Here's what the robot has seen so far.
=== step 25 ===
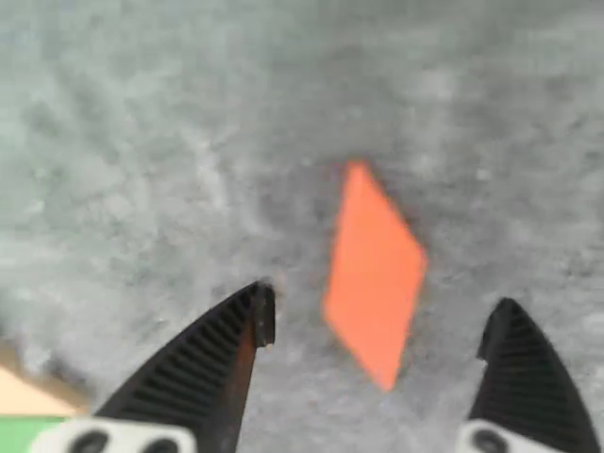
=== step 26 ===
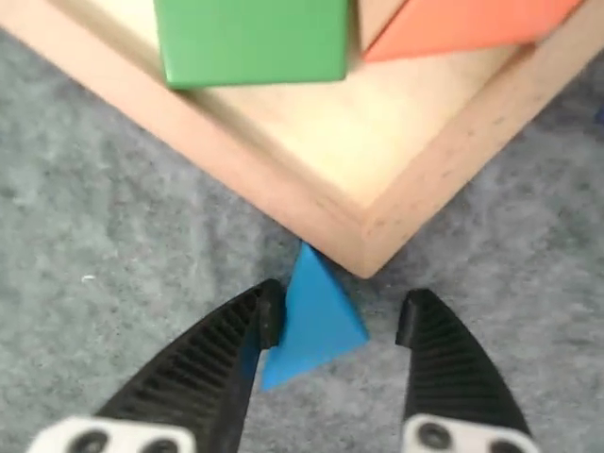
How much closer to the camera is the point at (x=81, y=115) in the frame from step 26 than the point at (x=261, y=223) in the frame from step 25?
1.5 inches
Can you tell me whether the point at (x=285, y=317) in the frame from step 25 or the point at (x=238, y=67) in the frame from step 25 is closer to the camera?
the point at (x=238, y=67) in the frame from step 25
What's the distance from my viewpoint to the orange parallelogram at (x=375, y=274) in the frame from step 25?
5.4 inches
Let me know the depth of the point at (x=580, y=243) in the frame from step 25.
5.3 inches
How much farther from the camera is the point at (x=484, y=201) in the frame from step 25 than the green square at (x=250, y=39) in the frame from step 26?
2.0 inches
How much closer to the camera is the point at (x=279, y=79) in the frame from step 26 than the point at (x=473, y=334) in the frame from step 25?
2.6 inches
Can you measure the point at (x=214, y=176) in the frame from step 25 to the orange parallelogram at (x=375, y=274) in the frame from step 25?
2.3 inches
